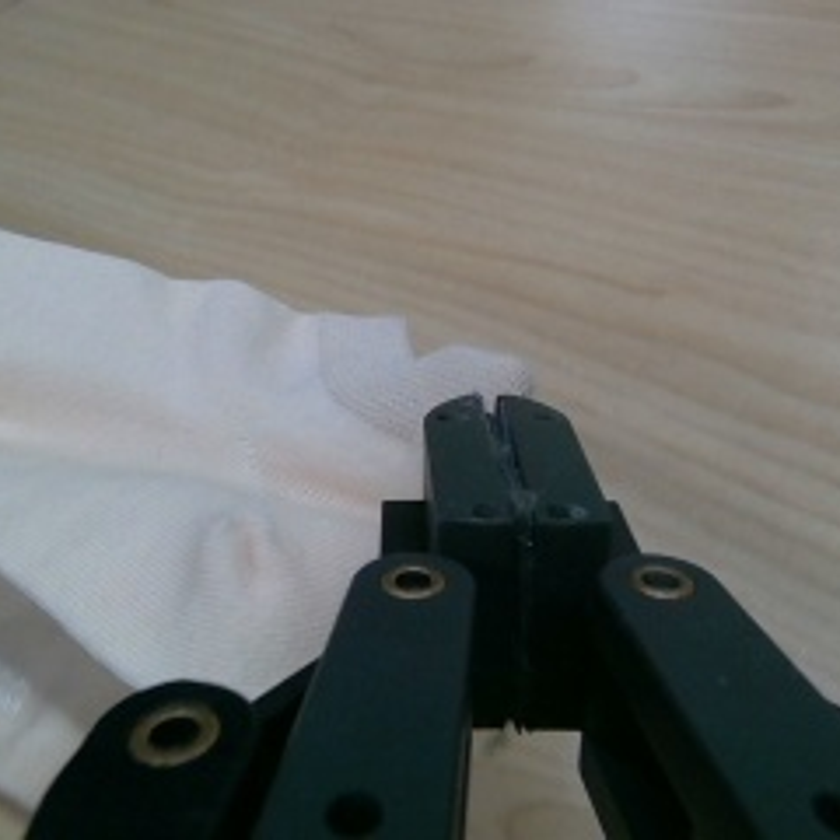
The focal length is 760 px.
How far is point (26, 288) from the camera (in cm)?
17.2
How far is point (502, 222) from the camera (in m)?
0.23
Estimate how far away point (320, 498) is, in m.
0.15
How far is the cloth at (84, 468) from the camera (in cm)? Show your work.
Actual size ≈ 11.5 cm
Opposite edges: (9, 793), (133, 264)
Size in the image = √((133 − 9)² + (793 − 264)²) = 543 px
Depth = focal length × actual size / size in the image = 760 × 11.5 / 543 = 16.1 cm
